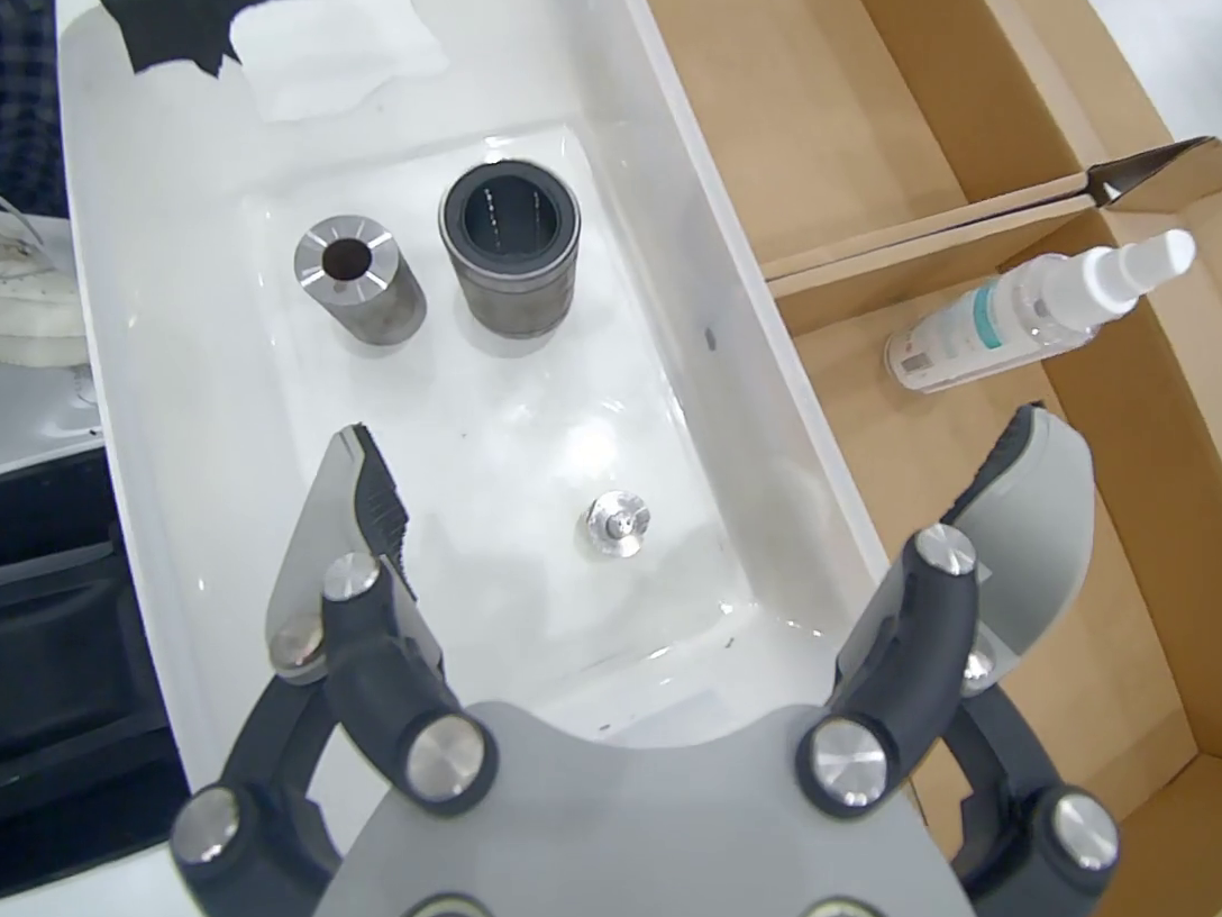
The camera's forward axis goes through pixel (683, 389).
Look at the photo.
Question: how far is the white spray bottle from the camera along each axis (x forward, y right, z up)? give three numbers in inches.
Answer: (8.1, 5.6, 1.0)

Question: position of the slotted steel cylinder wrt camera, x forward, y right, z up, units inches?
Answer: (7.9, -4.7, 1.7)

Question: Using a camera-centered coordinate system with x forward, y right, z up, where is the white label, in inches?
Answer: (8.0, -5.2, 5.3)

